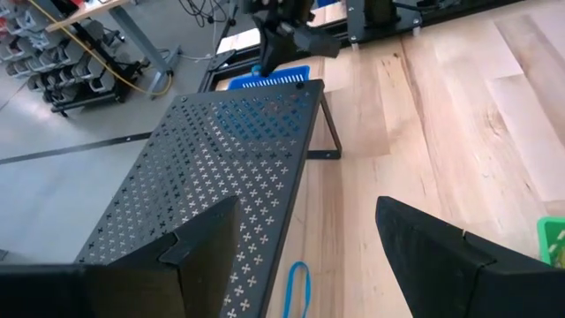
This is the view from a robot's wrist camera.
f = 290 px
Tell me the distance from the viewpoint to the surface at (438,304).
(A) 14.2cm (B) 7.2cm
(B) 7.2cm

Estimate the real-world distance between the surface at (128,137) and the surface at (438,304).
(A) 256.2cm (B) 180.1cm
(A) 256.2cm

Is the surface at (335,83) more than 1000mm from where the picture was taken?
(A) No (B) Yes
(A) No

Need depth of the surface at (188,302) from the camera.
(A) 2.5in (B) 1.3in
(A) 2.5in

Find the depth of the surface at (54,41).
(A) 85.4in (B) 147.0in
(A) 85.4in

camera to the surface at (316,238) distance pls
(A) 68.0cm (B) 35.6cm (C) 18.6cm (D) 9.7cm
(B) 35.6cm

